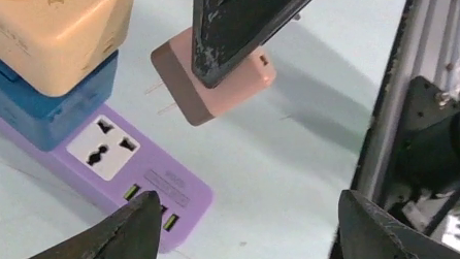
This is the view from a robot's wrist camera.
If the image were cropped to keep only x >= width / 2, would the purple power strip be cut out? Yes
Relative to the purple power strip, is a leftward gripper move in the camera view a move away from or toward it? Toward
